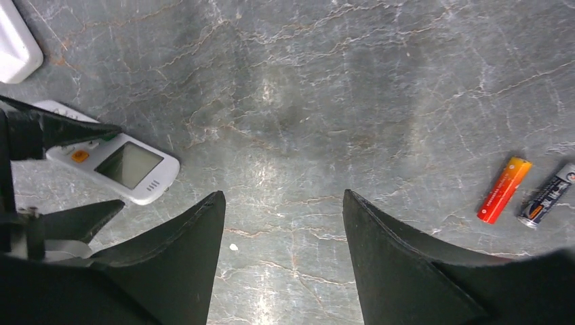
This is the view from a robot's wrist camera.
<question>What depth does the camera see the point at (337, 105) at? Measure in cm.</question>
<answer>Roughly 19.4 cm.</answer>
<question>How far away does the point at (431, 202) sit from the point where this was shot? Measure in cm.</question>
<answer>Roughly 19.4 cm.</answer>
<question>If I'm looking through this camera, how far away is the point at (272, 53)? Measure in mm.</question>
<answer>Roughly 196 mm.</answer>
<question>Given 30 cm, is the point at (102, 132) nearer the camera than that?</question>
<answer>Yep.</answer>
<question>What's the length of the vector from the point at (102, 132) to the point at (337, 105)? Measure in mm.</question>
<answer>Roughly 172 mm.</answer>
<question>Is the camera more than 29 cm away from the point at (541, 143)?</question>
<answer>Nope.</answer>
